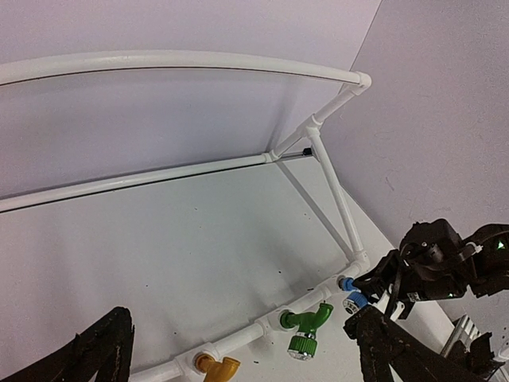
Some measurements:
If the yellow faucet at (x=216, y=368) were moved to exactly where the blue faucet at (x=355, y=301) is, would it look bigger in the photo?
no

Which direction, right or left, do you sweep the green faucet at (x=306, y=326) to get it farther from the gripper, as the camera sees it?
right

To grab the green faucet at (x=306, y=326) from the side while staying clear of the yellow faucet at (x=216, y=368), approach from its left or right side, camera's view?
right

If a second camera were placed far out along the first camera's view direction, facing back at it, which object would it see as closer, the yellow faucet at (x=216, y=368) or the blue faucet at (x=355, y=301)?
the blue faucet

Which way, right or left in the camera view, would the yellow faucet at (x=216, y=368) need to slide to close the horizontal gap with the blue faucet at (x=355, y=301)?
right

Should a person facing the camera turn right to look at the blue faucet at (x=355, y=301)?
no

